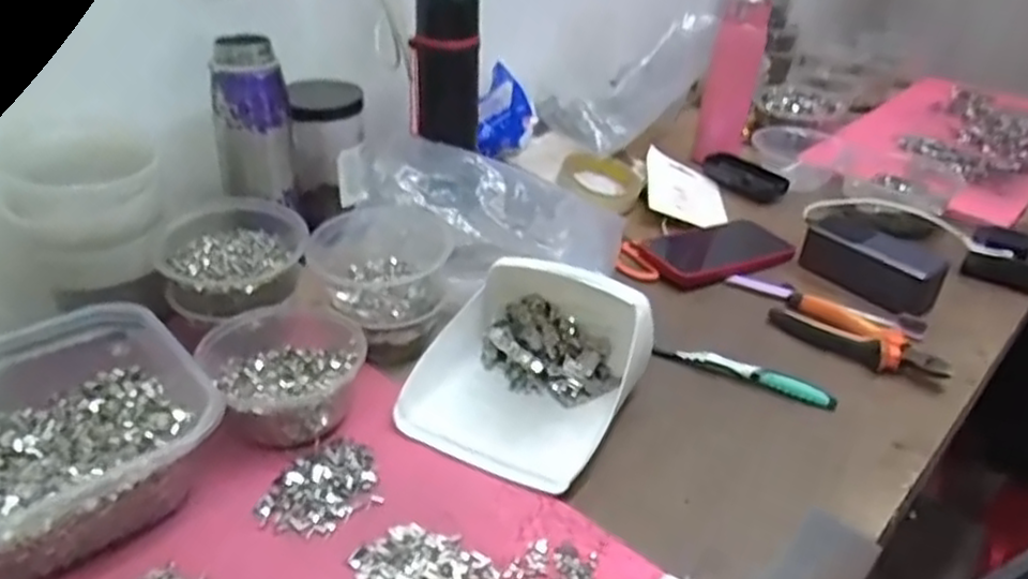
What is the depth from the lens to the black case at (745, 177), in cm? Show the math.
Edges: (703, 159), (783, 195)
Real size across the view: about 11.2 cm
Size in pixels = sqrt((783 - 703)^2 + (195 - 159)^2) = 88 px
Focal length: about 760 px
Depth = focal length * real size / size in pixels = 760 * 11.2 / 88 = 96.7 cm
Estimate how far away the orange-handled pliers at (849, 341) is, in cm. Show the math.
Edges: (783, 307), (949, 378)
Real size across the view: about 16.2 cm
Size in pixels = sqrt((949 - 783)^2 + (378 - 307)^2) = 181 px
Depth = focal length * real size / size in pixels = 760 * 16.2 / 181 = 68.0 cm
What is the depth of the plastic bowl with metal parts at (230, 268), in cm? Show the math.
Edges: (153, 254), (302, 254)
Real size across the view: about 12.3 cm
Size in pixels = 302 - 153 = 149 px
Depth = focal length * real size / size in pixels = 760 * 12.3 / 149 = 62.7 cm
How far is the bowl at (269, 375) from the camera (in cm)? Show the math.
Edges: (193, 356), (366, 356)
Real size across the view: about 12.9 cm
Size in pixels = 366 - 193 = 173 px
Depth = focal length * real size / size in pixels = 760 * 12.9 / 173 = 56.7 cm
